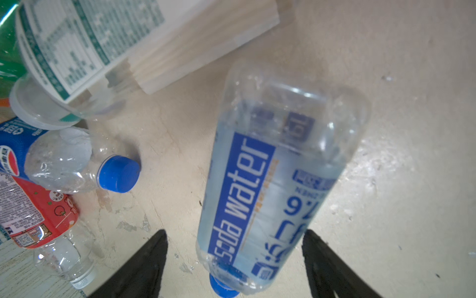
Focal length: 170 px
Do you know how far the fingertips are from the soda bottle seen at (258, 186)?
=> approx. 44 mm
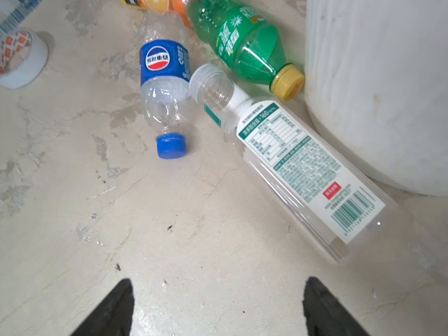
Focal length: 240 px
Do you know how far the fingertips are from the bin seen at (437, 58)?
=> approx. 125 mm
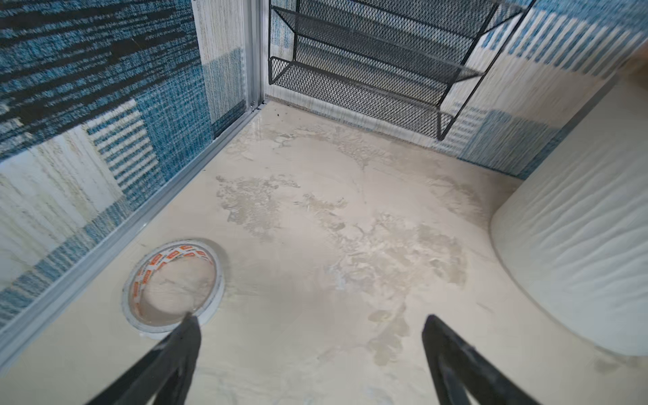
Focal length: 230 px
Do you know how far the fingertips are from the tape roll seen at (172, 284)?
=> approx. 220 mm
